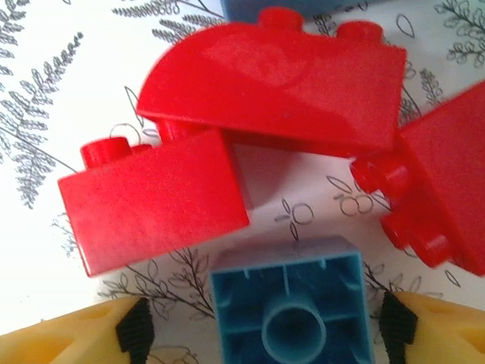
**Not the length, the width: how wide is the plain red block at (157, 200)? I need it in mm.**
19

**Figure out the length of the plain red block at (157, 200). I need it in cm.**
3.1

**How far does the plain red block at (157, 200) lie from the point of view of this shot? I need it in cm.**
6.3

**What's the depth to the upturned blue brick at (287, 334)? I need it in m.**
0.079

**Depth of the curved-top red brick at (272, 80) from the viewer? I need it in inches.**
2.5

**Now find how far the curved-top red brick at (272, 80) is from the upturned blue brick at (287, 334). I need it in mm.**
56

